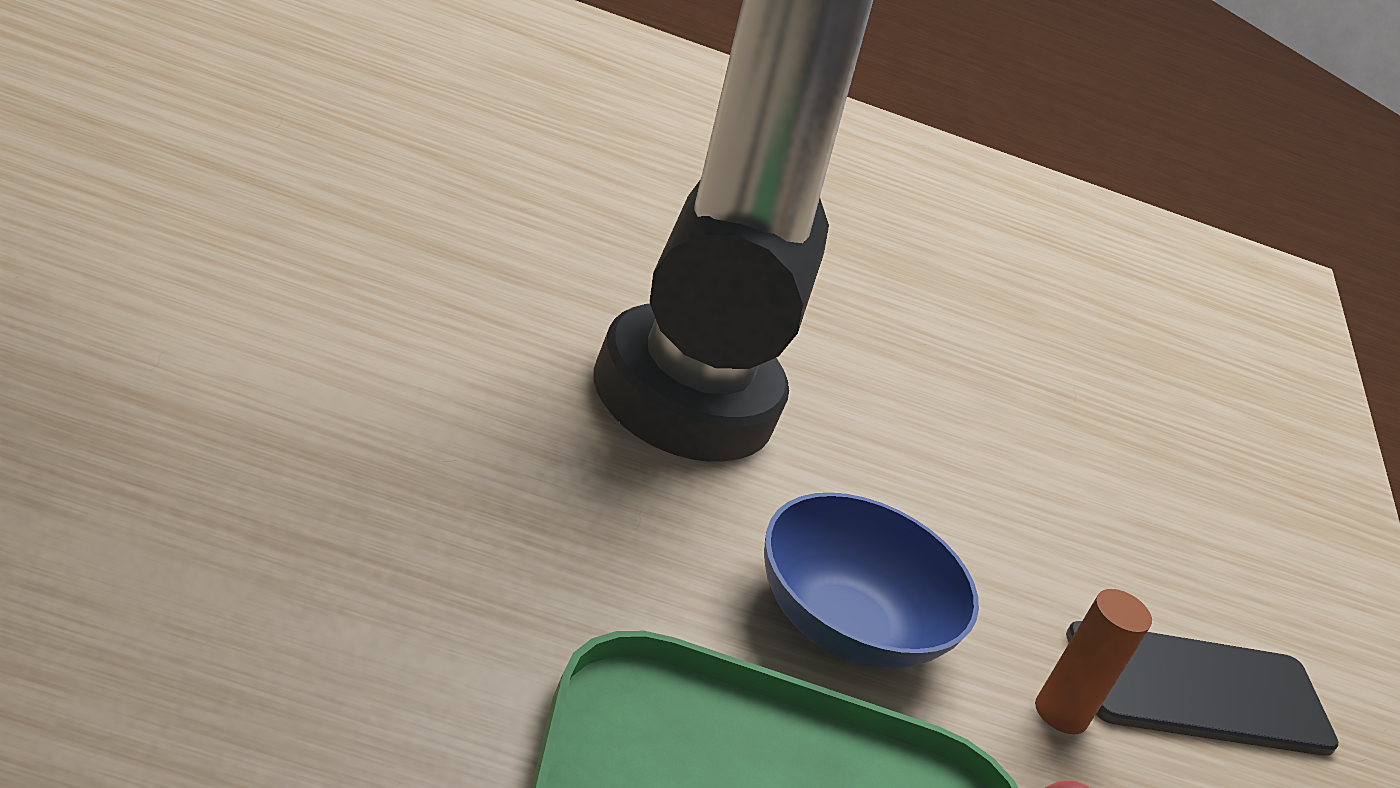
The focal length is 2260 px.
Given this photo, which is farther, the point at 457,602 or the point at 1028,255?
the point at 1028,255

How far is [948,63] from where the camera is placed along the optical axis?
3.738 m

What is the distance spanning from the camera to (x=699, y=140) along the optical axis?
163.4 centimetres

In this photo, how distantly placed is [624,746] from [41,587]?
292 millimetres

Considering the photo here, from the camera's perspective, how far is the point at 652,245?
59.13 inches

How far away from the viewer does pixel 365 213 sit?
1.418m

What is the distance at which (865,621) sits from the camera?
1262 mm

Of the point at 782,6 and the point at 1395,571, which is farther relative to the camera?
the point at 1395,571

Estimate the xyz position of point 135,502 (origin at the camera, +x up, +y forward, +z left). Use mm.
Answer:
(-55, 1147, 286)

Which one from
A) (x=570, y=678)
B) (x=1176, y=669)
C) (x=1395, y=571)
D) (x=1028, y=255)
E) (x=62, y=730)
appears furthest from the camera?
(x=1028, y=255)

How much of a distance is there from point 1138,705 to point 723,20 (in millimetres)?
2439

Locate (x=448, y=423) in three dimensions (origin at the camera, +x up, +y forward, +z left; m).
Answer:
(-0.017, 1.282, 0.143)

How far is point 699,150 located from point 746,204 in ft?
1.233

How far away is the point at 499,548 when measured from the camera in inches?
47.75

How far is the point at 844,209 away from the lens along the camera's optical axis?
1626 millimetres

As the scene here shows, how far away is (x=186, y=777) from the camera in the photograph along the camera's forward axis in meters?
1.020

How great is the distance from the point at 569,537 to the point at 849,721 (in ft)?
0.602
